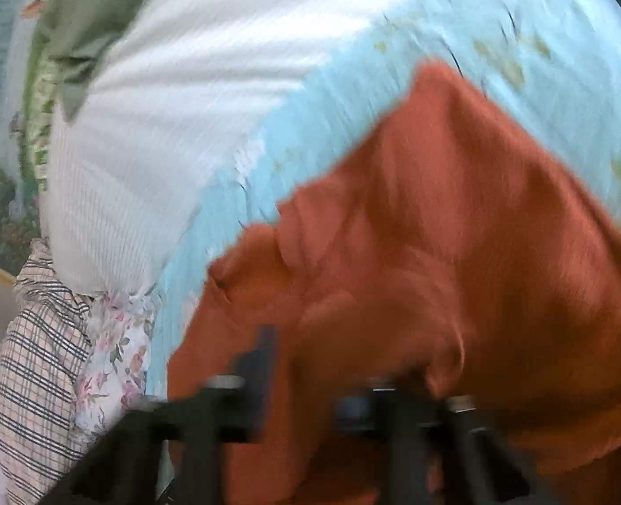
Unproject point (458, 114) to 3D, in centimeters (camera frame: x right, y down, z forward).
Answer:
(7.1, -6.6, 10.5)

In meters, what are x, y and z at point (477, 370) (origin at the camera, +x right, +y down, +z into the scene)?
(0.069, 0.048, 0.090)

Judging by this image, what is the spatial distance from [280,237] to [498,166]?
0.150m

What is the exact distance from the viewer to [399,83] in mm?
163

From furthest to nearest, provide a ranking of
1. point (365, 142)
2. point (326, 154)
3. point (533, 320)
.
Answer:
point (326, 154)
point (365, 142)
point (533, 320)

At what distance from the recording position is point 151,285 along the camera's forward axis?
0.552m

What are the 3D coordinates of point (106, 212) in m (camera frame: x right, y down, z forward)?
(-0.359, -0.075, 0.386)

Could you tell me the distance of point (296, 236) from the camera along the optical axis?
0.190 m

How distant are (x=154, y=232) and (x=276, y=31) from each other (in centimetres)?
38.3

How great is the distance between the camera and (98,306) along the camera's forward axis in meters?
0.598

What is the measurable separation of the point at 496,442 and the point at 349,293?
0.358ft

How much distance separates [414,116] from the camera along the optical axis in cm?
12.2

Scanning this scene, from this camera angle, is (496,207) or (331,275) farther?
(331,275)

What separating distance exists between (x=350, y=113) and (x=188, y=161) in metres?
0.252

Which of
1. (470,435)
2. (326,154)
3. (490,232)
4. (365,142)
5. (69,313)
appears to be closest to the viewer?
(470,435)

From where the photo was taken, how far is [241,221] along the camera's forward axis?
294 millimetres

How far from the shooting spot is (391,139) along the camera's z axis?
0.434ft

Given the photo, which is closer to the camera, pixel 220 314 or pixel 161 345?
pixel 220 314

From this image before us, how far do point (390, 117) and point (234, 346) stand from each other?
22.9 centimetres

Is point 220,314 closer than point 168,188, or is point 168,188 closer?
point 220,314

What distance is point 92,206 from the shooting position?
36.8 cm

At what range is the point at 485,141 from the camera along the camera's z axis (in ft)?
0.317

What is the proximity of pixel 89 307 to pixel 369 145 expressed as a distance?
82.5 cm
